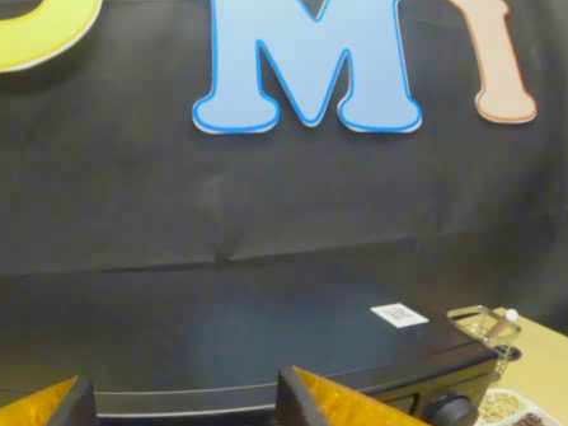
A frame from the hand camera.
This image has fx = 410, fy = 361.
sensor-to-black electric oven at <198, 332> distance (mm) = 260
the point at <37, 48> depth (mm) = 398
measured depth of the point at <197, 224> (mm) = 506
